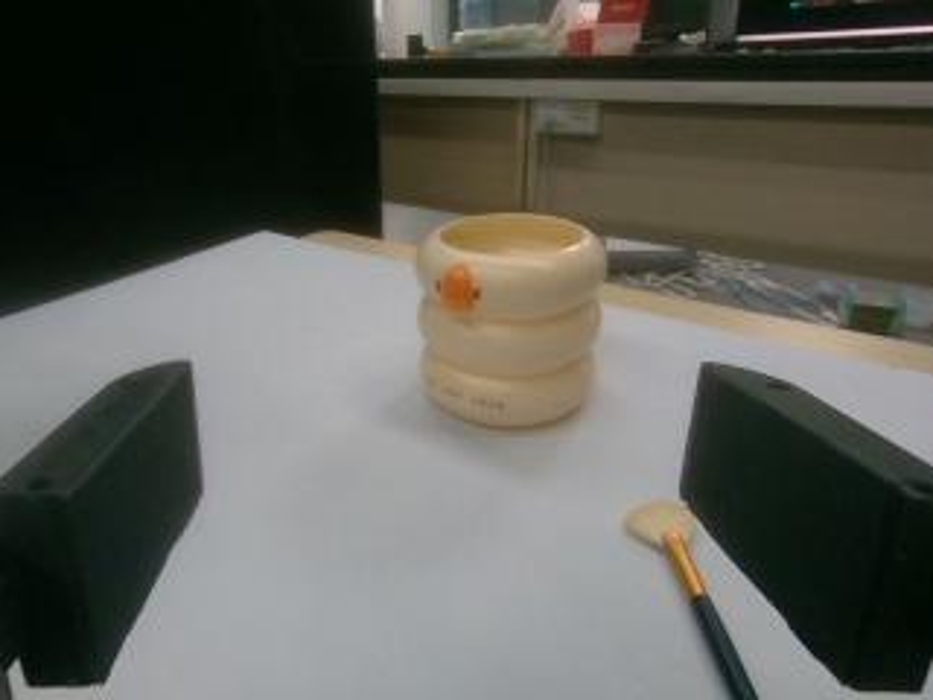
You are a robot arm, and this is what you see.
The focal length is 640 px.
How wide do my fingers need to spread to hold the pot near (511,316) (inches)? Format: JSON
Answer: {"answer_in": 3.8}
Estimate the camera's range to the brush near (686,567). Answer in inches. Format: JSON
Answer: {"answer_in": 9.8}
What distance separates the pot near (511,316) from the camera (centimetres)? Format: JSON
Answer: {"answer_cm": 31.9}
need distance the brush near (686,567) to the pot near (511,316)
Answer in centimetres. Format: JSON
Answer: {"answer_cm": 13.6}
